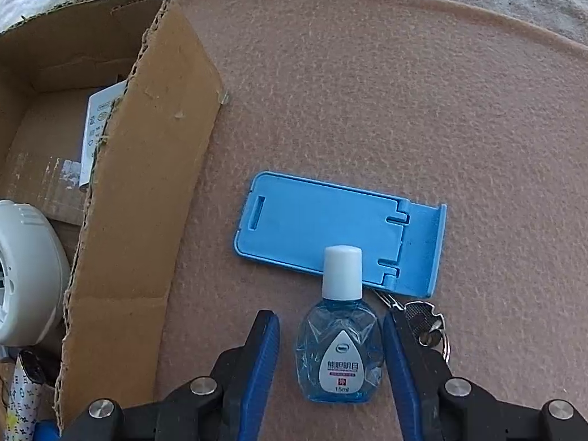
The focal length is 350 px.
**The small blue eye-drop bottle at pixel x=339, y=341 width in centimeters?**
2.6

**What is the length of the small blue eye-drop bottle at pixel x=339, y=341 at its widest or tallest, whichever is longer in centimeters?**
5.3

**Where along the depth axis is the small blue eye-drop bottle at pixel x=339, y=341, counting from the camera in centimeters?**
10.8

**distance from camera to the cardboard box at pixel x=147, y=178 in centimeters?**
10.0

